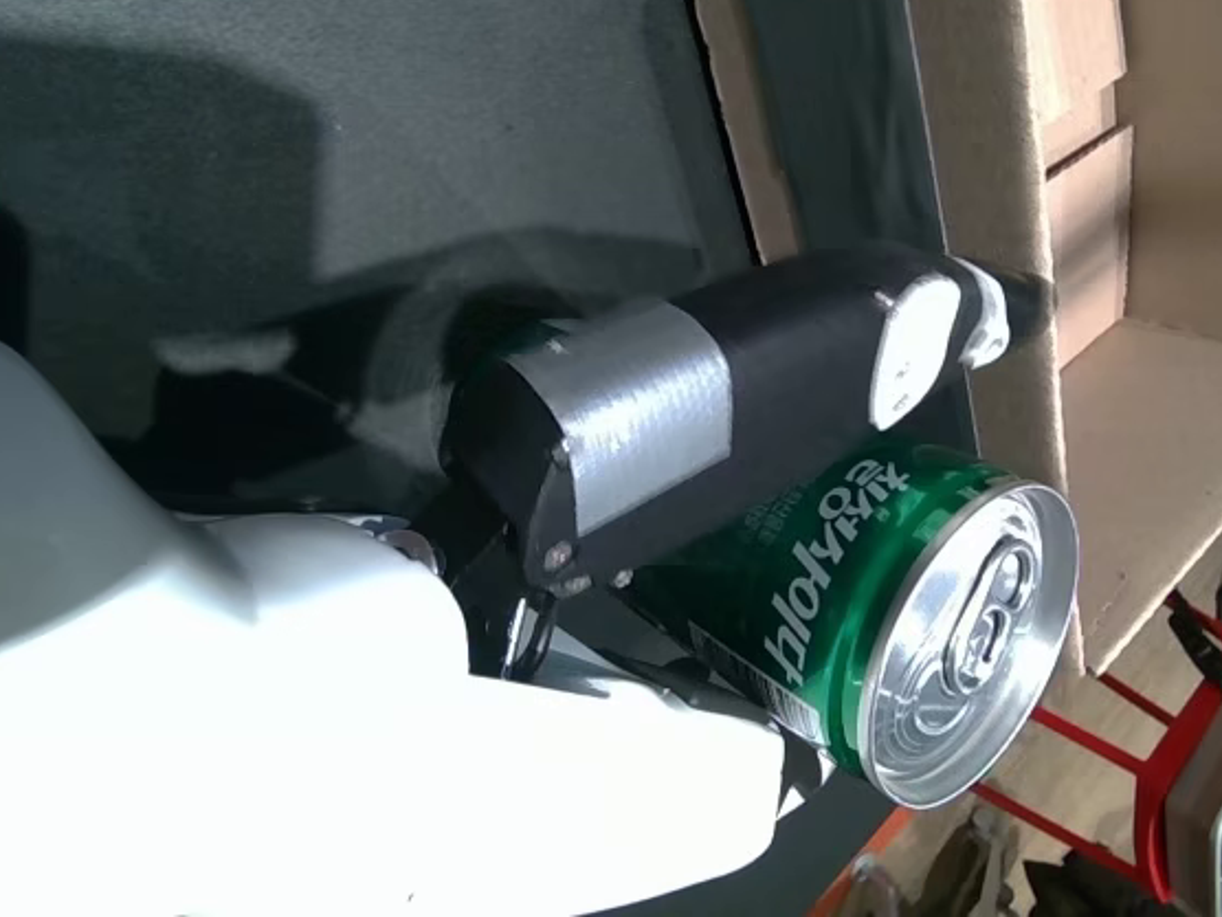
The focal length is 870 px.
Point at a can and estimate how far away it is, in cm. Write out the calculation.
Position in the image: (886, 603)
Opposite edges: (776, 717), (979, 462)
Span in pixels = sqrt((979 - 776)**2 + (717 - 462)**2) = 326 px
Real span ~ 4.7 cm
Depth = focal length * real span / span in pixels = 870 * 4.7 / 326 = 12.5 cm
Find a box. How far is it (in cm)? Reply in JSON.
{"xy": [1185, 185], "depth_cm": 32.5}
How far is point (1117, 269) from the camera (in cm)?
36.3
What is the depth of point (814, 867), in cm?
36.9
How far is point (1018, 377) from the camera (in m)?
0.20
